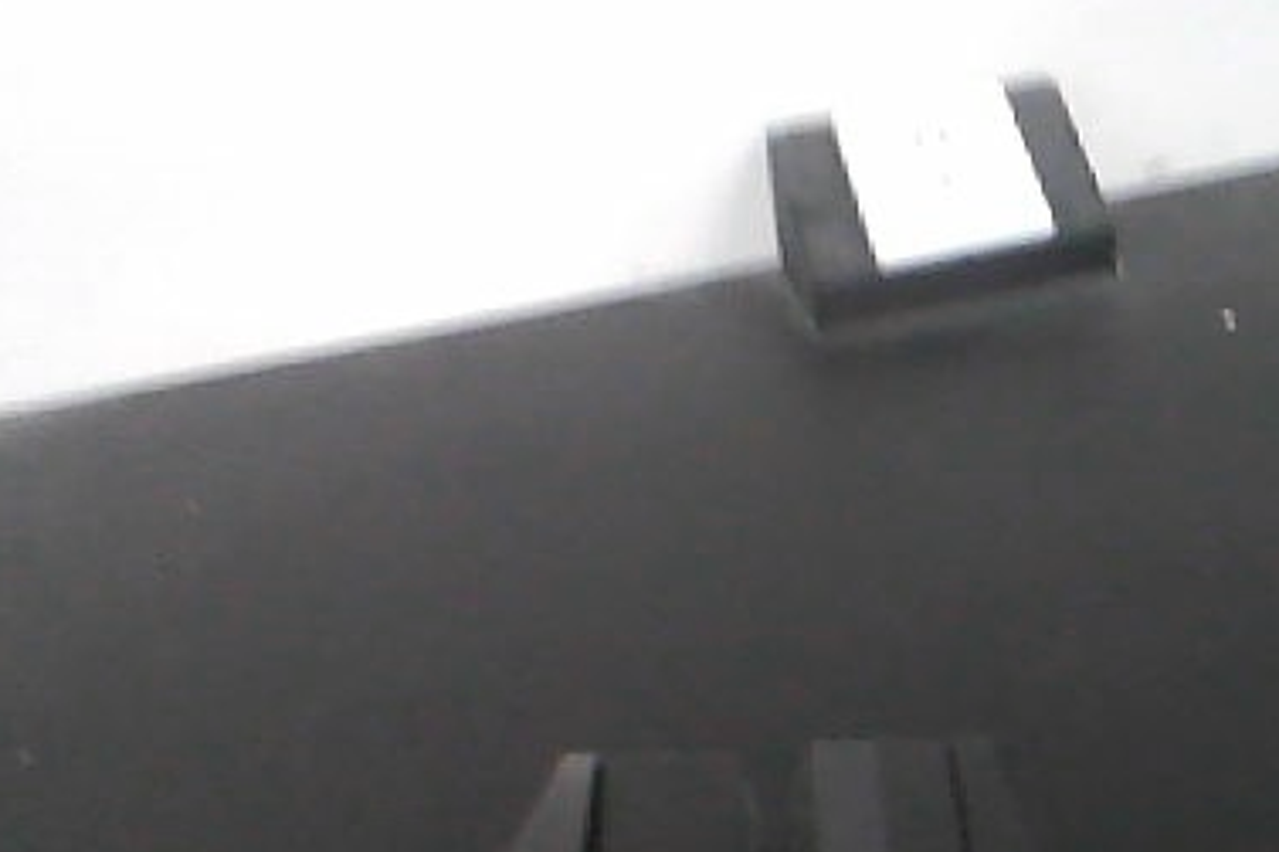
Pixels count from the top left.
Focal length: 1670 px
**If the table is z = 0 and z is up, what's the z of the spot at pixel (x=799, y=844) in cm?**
26.5cm

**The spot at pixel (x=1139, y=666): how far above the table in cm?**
0.0cm

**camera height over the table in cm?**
34.0cm

